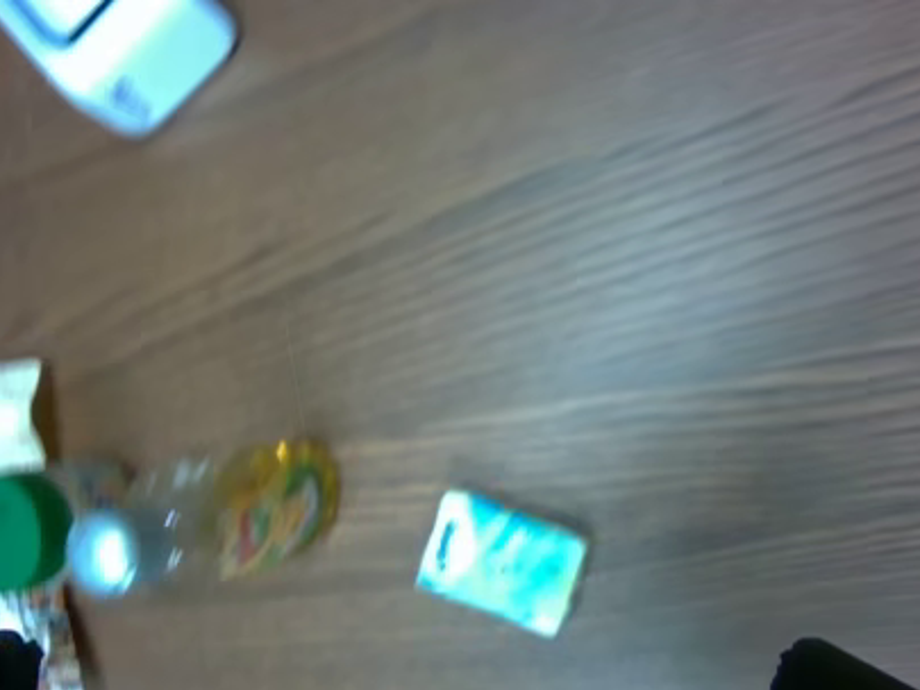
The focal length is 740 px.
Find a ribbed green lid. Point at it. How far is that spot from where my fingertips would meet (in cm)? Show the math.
Where the fingertips would meet: at (423, 675), depth ≈ 9.5 cm
Ribbed green lid: at (10, 514), depth ≈ 37.9 cm
Forward = object depth − fingertip depth = 37.9 − 9.5 = 28.4 cm
Right of the fingertips ≈ -21.4 cm
Down from the fingertips ≈ 2.2 cm
Straight-line distance = √(forward² + right² + down²) = √(28.4² + (-21.4)² + 2.2²) = 35.6 cm
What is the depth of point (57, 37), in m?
0.388
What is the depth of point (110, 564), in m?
0.260
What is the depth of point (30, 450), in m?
0.454
